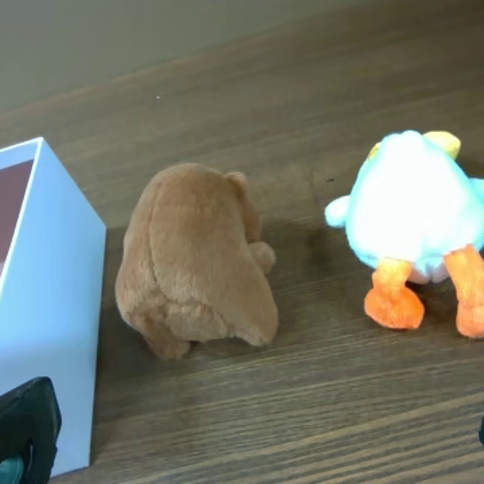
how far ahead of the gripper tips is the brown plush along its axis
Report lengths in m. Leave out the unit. 0.111
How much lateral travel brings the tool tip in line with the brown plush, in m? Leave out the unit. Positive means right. -0.042
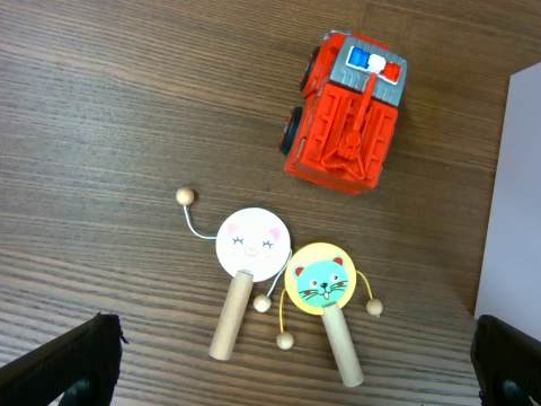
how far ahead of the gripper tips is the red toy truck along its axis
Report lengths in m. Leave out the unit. 0.118
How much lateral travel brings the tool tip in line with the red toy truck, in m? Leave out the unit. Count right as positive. 0.020
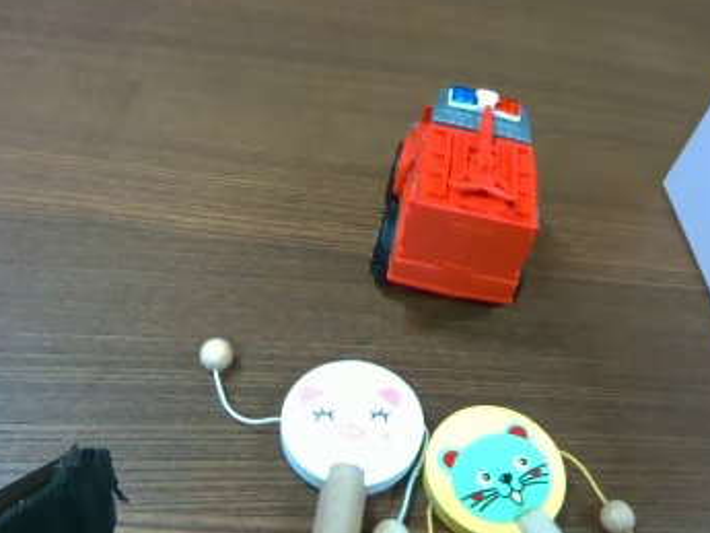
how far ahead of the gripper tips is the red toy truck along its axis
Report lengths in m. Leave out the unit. 0.144
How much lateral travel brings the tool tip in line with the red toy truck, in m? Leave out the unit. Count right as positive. 0.008
